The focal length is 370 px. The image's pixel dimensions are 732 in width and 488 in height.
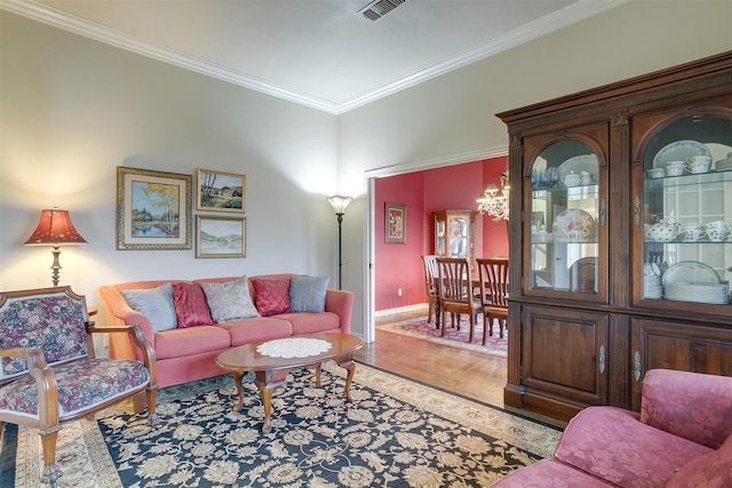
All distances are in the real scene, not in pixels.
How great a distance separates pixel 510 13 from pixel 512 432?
324cm

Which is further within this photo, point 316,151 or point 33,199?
point 316,151

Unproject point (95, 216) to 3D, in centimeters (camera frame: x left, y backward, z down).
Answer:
(249, -340, -25)

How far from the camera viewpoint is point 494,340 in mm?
4859

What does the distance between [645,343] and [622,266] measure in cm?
47

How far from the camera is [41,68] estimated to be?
3150 mm

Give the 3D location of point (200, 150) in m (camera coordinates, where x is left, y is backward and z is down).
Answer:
(1.83, -4.08, -1.04)

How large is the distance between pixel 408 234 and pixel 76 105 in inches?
200

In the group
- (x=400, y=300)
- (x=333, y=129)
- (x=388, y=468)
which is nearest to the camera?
(x=388, y=468)

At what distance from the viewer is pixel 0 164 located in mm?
2979

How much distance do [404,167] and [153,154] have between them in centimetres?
269

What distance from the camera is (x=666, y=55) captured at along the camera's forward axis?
2.66m

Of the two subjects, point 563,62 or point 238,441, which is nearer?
point 238,441

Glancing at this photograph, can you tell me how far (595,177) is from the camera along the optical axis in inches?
98.4

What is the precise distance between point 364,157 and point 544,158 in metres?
2.59

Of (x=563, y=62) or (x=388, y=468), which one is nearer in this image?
(x=388, y=468)

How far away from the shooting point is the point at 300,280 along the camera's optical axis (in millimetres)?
4309

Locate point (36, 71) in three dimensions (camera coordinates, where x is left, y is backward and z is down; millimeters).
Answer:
(2792, -3127, -1461)

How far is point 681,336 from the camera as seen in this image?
82.9 inches

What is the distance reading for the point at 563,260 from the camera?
8.82 feet

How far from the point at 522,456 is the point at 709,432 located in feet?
3.11

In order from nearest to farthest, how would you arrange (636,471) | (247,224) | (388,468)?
(636,471), (388,468), (247,224)

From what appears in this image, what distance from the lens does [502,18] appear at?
3.17 meters
